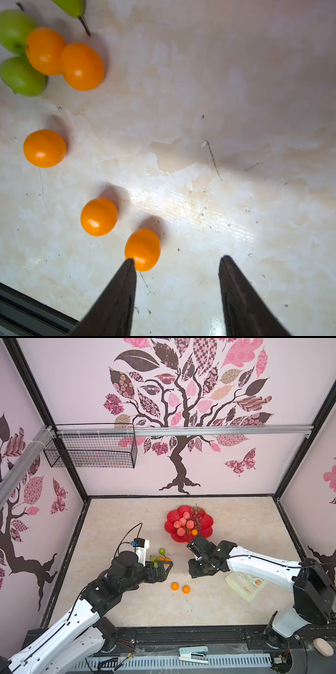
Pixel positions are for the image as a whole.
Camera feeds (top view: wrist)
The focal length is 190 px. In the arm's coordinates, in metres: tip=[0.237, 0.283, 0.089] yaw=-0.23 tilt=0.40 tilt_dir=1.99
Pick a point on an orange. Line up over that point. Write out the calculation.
Orange: at (142, 249)
Going straight down, the gripper lands at: (197, 206)
Offset right in the image ~ -0.044 m
Offset up in the image ~ -0.031 m
Image right, in the arm's axes = (cos(yaw), sin(yaw)) = (cos(-0.23), sin(-0.23)) = (0.974, -0.228)
Image up, in the arm's axes = (-sin(yaw), cos(yaw)) = (0.228, 0.974)
Move = offset right * image right + offset up * image up = -0.044 * (0.974, -0.228) + (-0.031) * (0.228, 0.974) = (-0.050, -0.020) m
Target = tip + move = (0.237, 0.283) + (-0.050, -0.020) = (0.187, 0.263) m
Distance to move = sqrt((-0.050)**2 + (-0.020)**2) = 0.054 m
Lined up to begin with (within 0.02 m)? 0.054 >= 0.02, so no
